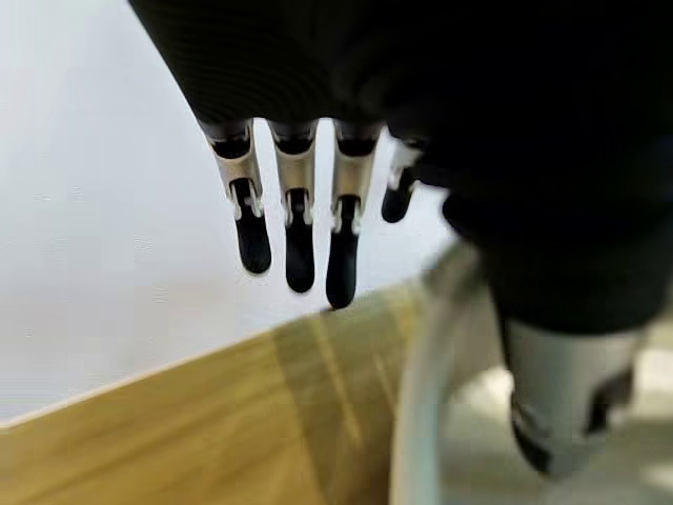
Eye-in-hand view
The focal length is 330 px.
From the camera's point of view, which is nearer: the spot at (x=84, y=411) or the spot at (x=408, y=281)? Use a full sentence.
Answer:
The nearer to the camera, of the spot at (x=84, y=411) and the spot at (x=408, y=281), is the spot at (x=84, y=411).
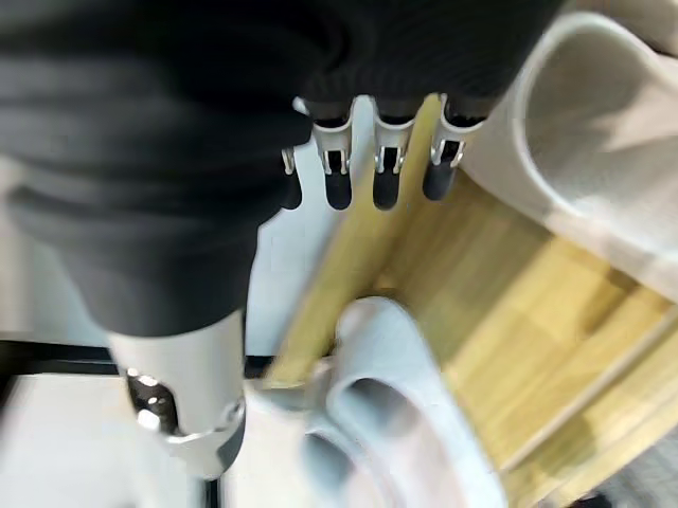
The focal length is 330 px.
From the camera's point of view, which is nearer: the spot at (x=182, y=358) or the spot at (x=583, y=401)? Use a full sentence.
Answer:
The nearer to the camera, of the spot at (x=182, y=358) and the spot at (x=583, y=401), is the spot at (x=182, y=358).
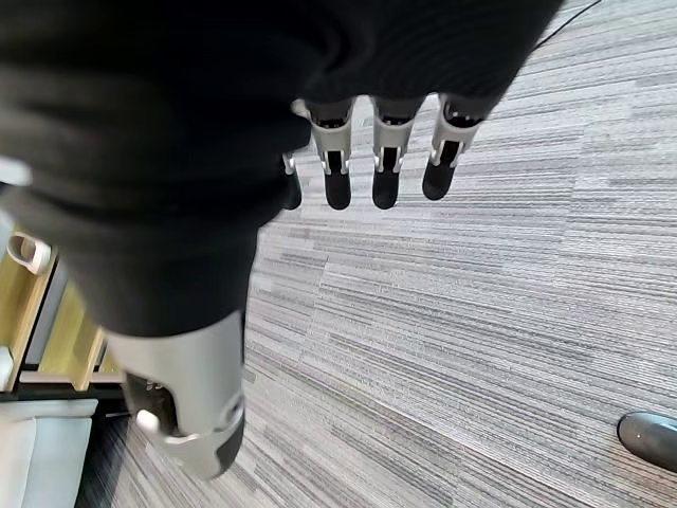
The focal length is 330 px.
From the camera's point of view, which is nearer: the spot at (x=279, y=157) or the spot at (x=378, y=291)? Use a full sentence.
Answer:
The nearer to the camera, of the spot at (x=279, y=157) and the spot at (x=378, y=291), is the spot at (x=279, y=157).
